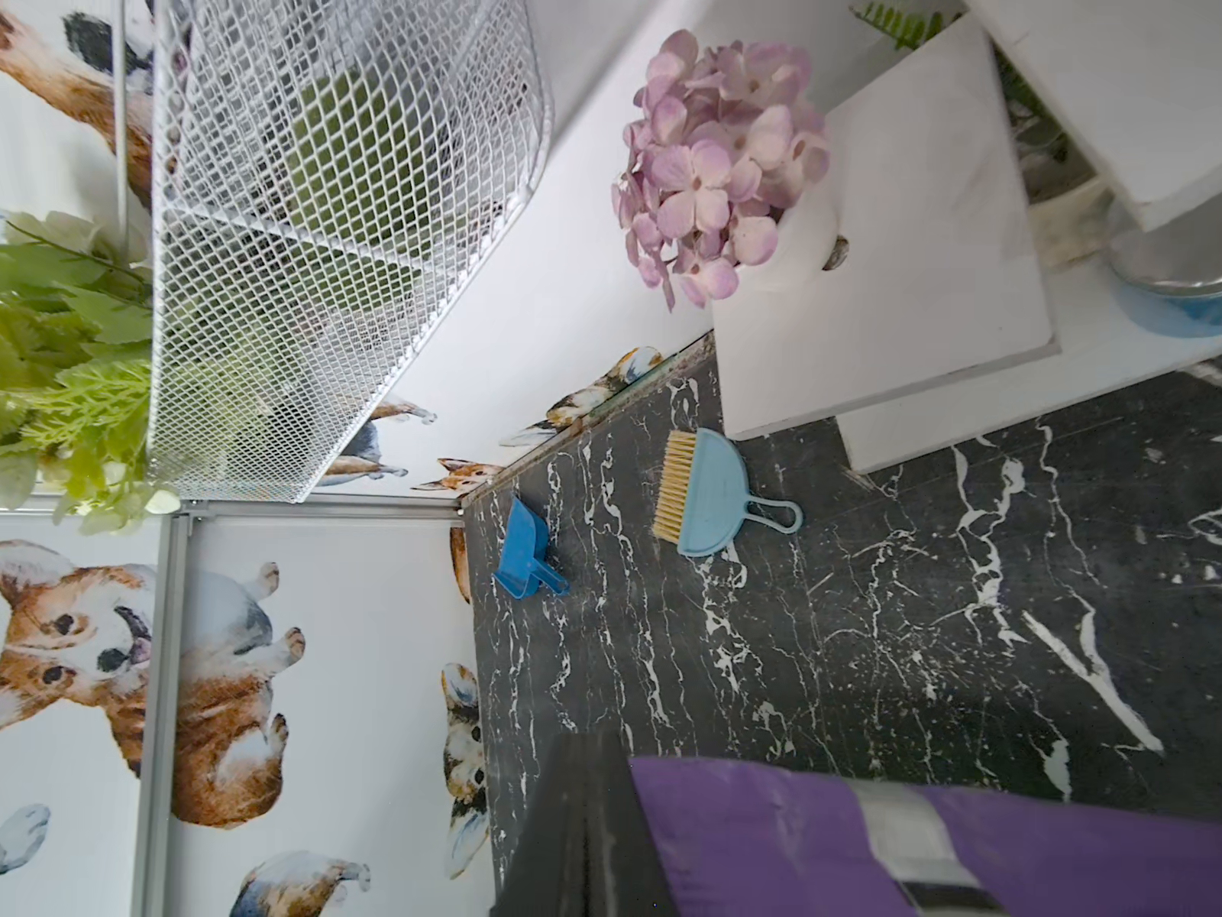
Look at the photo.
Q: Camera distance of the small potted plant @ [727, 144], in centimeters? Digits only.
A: 19.8
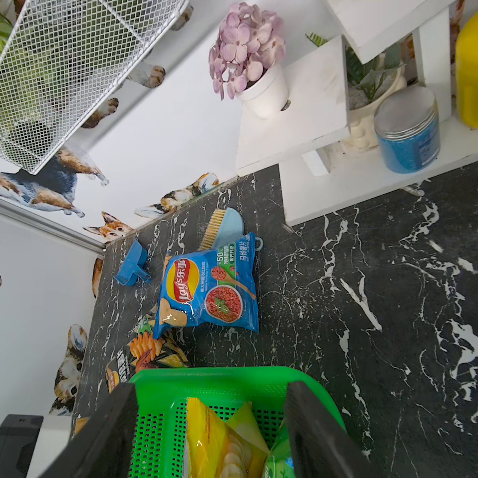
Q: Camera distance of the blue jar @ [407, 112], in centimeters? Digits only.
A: 32.0
